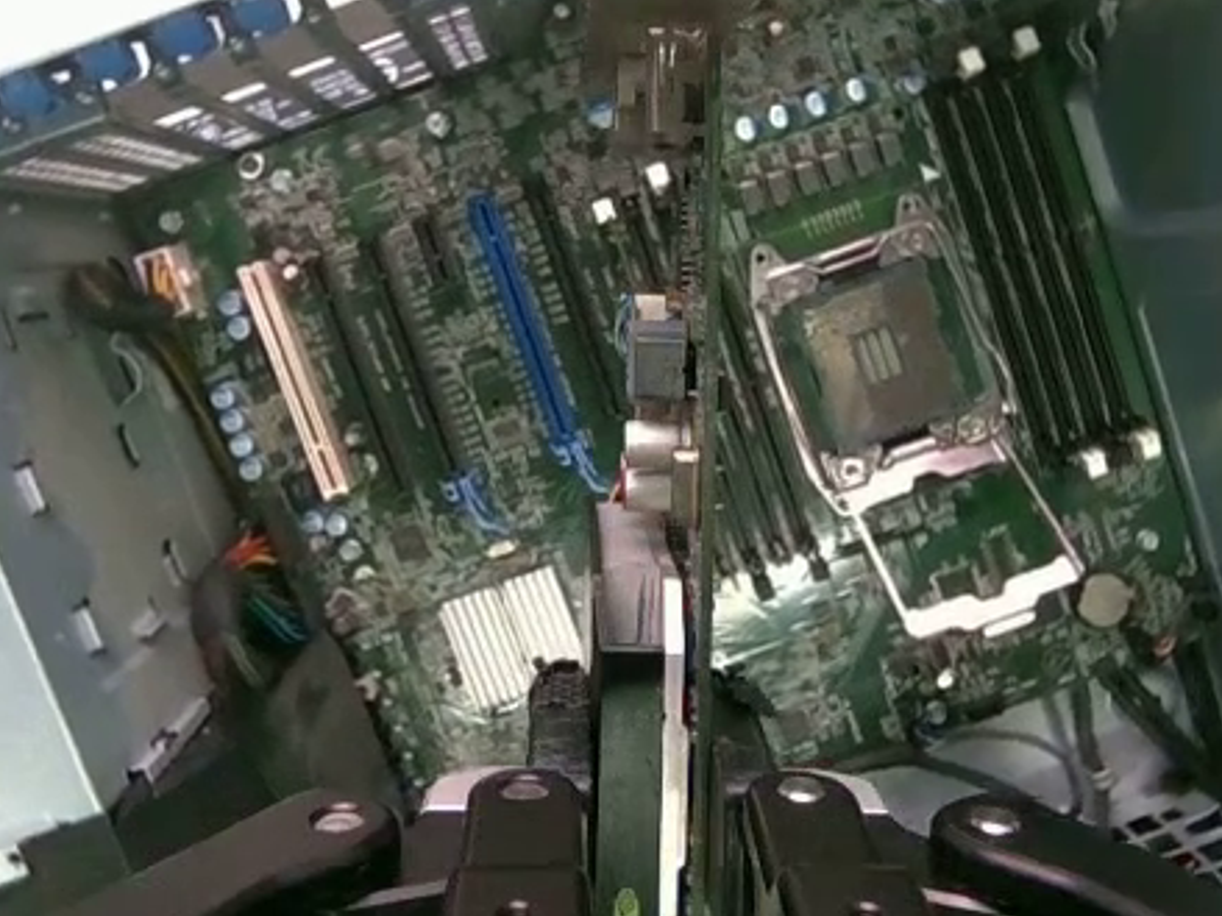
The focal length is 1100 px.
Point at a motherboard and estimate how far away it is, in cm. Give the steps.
Pixel: (405, 282)
Endpoints: (295, 522), (1094, 219)
Apparent span = sqrt((1094 - 295)**2 + (522 - 219)**2) = 855 px
Physical span ~ 30.6 cm
Distance from the camera = focal length * physical span / apparent span = 1100 * 30.6 / 855 = 39.4 cm
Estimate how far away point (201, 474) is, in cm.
38.2
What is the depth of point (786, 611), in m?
0.402
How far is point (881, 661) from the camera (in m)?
0.406
